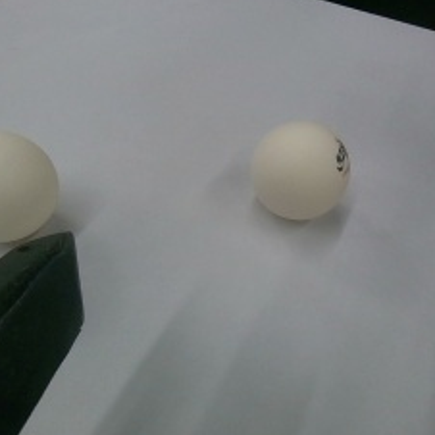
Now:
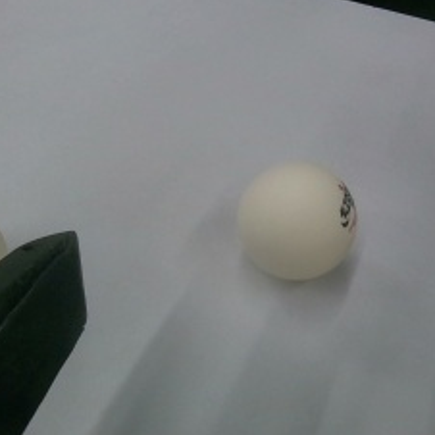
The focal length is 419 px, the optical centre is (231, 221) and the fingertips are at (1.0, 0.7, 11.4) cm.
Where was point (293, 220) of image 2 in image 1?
[297, 164]
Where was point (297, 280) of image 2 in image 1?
[299, 219]
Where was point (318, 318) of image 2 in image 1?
[316, 252]
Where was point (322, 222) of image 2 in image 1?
[321, 168]
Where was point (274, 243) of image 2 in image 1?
[281, 183]
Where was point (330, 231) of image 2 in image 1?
[327, 176]
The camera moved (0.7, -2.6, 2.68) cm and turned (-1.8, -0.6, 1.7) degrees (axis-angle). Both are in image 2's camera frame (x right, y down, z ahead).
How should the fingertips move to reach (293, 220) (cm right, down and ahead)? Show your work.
In image 1: (297, 164)
Lens distortion: small
Without the rotation = (297, 164) rotated by (1.8, 0.6, -1.7) degrees = (300, 148)
Shift in y = 148 - 220 = -72 px
Pixels from centre = 148 - 221 = -73 px
Depth = (focal length * move down - pixels from centre * move ahead) / shift = (419 * (-2.6) - (-73) * 2.68) / (-72) = (-1089.4 - (-195.64)) / (-72) = -893.76 / (-72) = 12.4 cm
Right of the camera = (x - centre x) * depth / focal length = (293 - 231) * 12.4 / 419 = 1.8 cm
Down from the camera = (y - centre y) * depth / focal length = (220 - 221) * 12.4 / 419 = 0.0 cm
Offset = (right, down, depth) - fingertips = (1.8, 0.0, 12.4) - (1.0, 0.7, 11.4) = (0.8, -0.7, 1.0) cm
Is that point where the fingertips would close? maybe
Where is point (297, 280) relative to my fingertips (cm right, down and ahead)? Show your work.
In image 1: (299, 219)
Lens distortion: small
Without the rotation = (299, 219) rotated by (1.8, 0.6, -1.7) degrees = (303, 204)
Shift in y = 204 - 280 = -76 px
Pixels from centre = 204 - 221 = -17 px
Depth = (focal length * move down - pixels from centre * move ahead) / shift = (419 * (-2.6) - (-17) * 2.68) / (-76) = (-1089.4 - (-45.56)) / (-76) = -1043.84 / (-76) = 13.7 cm
Right of the camera = (x - centre x) * depth / focal length = (297 - 231) * 13.7 / 419 = 2.2 cm
Down from the camera = (y - centre y) * depth / focal length = (280 - 221) * 13.7 / 419 = 1.9 cm
Offset = (right, down, depth) - fingertips = (2.2, 1.9, 13.7) - (1.0, 0.7, 11.4) = (1.2, 1.2, 2.3) cm
Is that point where the fingertips would close? no
